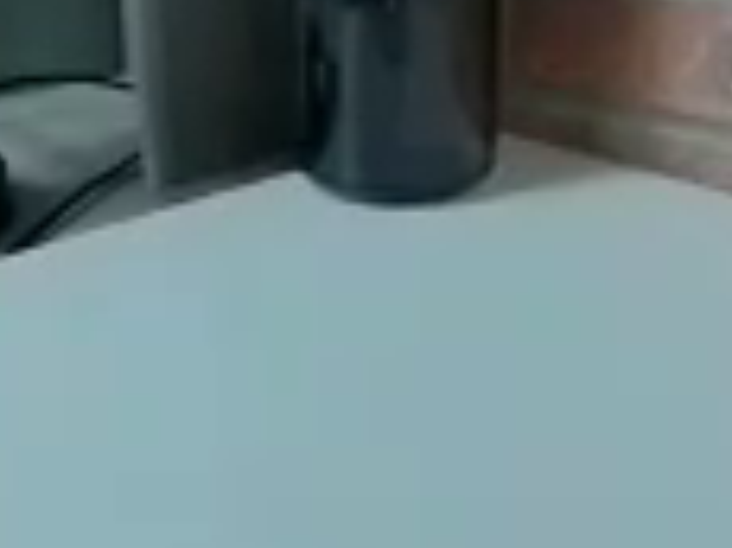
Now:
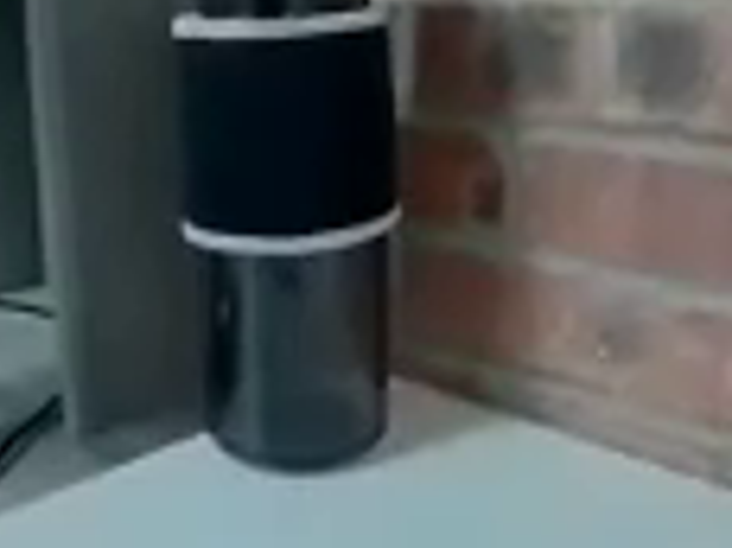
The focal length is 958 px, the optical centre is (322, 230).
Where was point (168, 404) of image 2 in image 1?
[256, 157]
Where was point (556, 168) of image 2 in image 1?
out of view
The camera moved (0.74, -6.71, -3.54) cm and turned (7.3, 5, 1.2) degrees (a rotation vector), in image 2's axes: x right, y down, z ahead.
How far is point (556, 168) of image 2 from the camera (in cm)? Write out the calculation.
Same point in image 1: out of view, so can't triangulate
Depth ~ 41.4 cm
